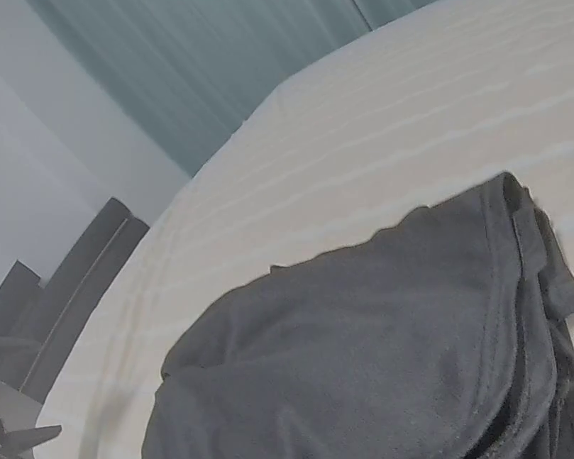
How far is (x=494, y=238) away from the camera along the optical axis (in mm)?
154

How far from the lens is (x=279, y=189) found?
511mm

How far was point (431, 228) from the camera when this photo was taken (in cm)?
19.2

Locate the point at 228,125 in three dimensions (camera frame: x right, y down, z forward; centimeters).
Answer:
(-35.3, -59.8, 227.1)

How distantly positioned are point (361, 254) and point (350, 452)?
11.9cm

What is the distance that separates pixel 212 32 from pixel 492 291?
205.1cm

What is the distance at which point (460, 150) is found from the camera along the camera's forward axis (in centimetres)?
28.5

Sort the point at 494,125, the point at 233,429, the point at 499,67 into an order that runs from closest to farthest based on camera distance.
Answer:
the point at 233,429, the point at 494,125, the point at 499,67

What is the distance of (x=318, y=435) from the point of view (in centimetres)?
14.9

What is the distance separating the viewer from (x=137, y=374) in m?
0.438

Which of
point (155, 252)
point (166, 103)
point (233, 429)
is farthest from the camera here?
point (166, 103)

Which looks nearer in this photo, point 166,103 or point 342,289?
point 342,289

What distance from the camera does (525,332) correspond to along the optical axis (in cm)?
11.4

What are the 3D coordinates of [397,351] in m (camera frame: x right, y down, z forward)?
(0.047, 0.053, 0.151)

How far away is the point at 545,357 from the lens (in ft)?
0.334

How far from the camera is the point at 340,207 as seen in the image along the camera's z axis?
0.350 metres

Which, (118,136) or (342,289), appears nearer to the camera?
(342,289)

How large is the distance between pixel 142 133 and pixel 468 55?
8.102 ft

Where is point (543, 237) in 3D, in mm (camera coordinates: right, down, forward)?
(123, -1, 152)

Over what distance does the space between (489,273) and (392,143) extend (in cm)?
26.0

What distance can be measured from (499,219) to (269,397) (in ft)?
0.488

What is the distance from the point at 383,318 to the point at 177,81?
2.296 meters

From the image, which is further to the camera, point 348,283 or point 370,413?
point 348,283
